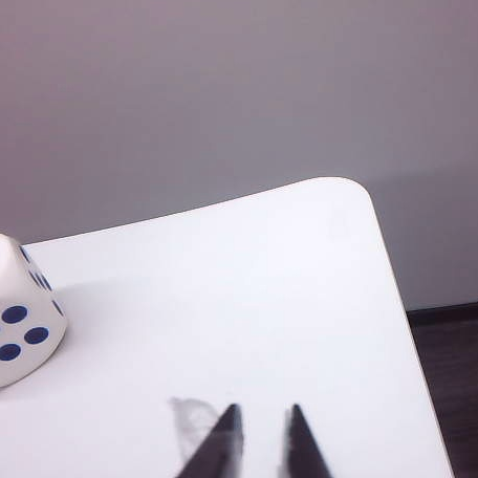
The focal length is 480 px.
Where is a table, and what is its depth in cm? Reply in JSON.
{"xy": [227, 288], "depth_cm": 39.0}
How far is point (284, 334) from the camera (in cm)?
34.5
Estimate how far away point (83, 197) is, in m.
0.871
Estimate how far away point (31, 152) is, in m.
0.806
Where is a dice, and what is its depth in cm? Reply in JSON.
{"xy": [2, 311], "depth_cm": 32.1}
